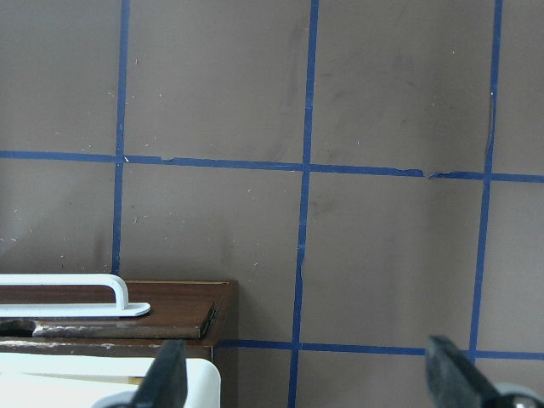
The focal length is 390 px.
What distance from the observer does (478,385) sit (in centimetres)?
11.0

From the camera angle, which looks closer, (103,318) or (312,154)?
(103,318)

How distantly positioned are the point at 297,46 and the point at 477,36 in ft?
0.761

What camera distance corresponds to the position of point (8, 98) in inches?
20.12

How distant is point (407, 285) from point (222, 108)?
338 mm

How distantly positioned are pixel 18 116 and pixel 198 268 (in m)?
0.307

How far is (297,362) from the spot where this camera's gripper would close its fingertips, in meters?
0.402

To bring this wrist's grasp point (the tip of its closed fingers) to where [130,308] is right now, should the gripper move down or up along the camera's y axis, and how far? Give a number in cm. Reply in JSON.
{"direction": "down", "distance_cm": 4.5}

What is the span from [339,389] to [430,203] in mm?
278

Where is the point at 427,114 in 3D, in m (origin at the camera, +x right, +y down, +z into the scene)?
(0.200, -0.118, 0.513)

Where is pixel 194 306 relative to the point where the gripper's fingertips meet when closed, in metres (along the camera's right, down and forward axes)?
(-0.094, 0.047, 0.248)

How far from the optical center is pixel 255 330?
1.735ft

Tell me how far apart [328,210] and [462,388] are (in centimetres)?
40.7

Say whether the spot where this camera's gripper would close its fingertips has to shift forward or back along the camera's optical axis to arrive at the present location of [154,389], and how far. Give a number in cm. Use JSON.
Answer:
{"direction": "back", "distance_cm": 4.7}

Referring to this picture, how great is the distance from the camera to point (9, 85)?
1.674 feet

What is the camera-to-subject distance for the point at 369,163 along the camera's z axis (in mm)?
516

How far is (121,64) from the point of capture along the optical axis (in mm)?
509

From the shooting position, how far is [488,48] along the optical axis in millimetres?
508

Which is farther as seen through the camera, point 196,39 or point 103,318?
point 196,39

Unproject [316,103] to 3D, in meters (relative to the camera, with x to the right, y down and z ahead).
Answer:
(0.056, -0.132, 0.512)

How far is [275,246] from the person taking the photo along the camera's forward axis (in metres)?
0.523

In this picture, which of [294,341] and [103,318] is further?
[294,341]

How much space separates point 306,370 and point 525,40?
520 mm

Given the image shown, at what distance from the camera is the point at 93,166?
0.516 meters

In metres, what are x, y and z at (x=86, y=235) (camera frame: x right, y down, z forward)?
(-0.247, 0.040, 0.521)
